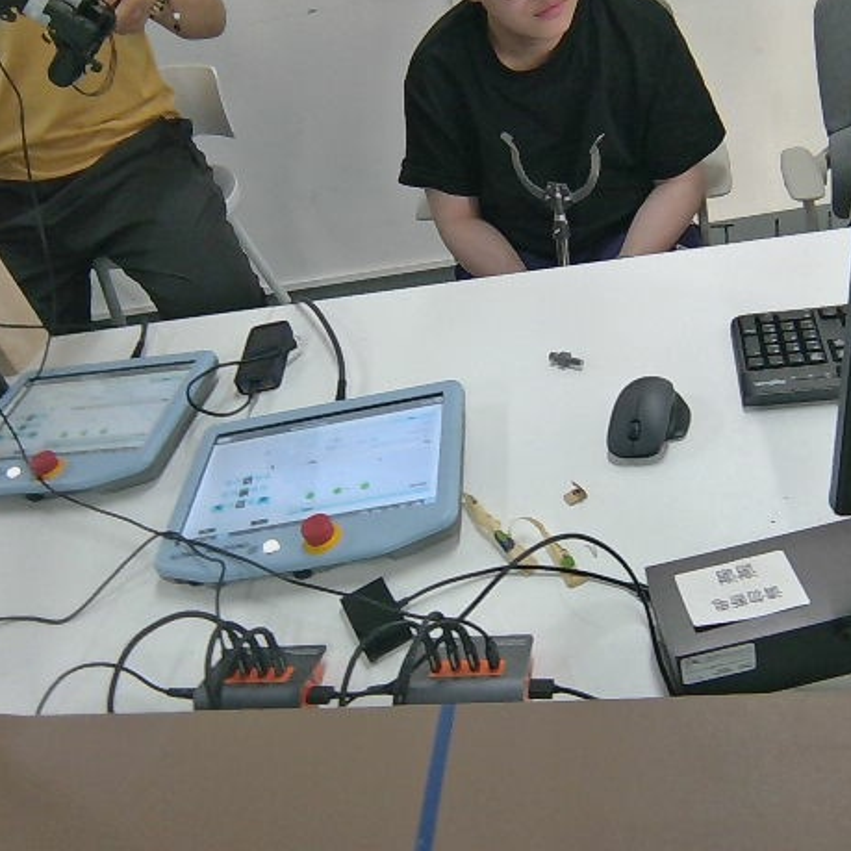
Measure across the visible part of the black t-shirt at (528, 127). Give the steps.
True size ≈ 44.1 cm
Endpoints: (456, 193), (662, 6)
Size in the image = √((662 - 456)² + (193 - 6)²) = 278 px
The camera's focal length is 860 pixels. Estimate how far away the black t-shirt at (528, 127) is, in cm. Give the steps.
Depth = focal length · true size / size in the image = 860 · 44.1 / 278 = 136.4 cm
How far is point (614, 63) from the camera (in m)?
1.329
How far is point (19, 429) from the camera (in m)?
1.043
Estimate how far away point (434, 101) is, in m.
1.382
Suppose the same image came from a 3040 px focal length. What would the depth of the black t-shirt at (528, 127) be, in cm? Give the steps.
Depth = focal length · true size / size in the image = 3040 · 44.1 / 278 = 482.2 cm
